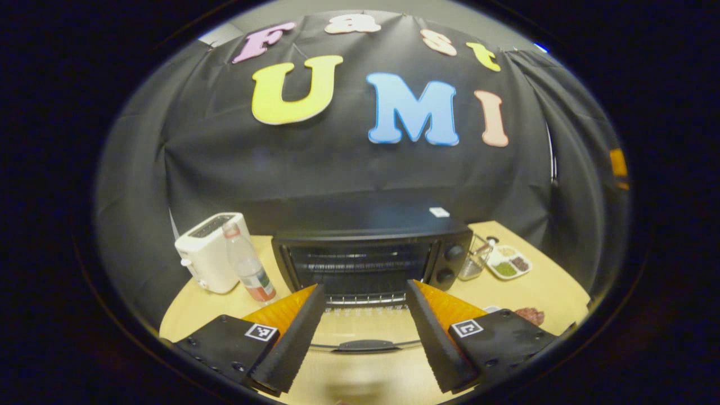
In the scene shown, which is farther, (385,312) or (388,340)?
(385,312)

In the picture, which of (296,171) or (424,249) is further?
(296,171)

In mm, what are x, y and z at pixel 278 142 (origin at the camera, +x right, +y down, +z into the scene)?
(-276, -244, 527)

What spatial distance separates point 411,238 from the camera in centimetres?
26.9

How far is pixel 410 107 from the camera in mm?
528

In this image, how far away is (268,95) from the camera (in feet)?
1.50

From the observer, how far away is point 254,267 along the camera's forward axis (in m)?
0.27

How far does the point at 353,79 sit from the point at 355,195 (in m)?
0.48

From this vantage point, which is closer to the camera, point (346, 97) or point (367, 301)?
point (367, 301)

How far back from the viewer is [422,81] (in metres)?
0.48

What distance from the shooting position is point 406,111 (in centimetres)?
53.3

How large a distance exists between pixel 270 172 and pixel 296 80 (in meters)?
0.40

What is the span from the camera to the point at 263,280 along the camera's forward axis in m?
0.28

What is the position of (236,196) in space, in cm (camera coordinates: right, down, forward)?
(-48.3, -4.6, 57.9)

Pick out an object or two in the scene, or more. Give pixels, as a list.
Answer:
- oven (371,256)

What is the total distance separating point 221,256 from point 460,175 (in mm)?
830

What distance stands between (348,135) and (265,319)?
58.3 centimetres

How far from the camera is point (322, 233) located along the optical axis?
0.922ft
